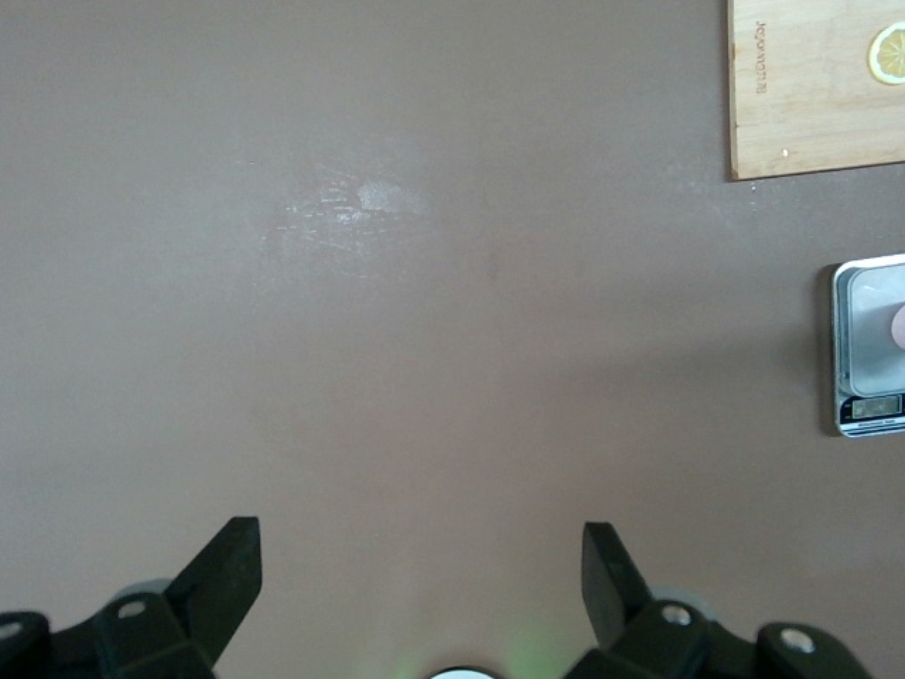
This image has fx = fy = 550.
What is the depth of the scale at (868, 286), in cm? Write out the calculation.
Real size ≈ 20.3 cm
Edges: (868, 259), (868, 434)
Size in pixels = 434 - 259 = 175 px
Distance from the camera = focal length × real size / size in pixels = 550 × 20.3 / 175 = 63.8 cm
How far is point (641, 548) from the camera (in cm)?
67.8
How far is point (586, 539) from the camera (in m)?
0.152
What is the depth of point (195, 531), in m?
0.686
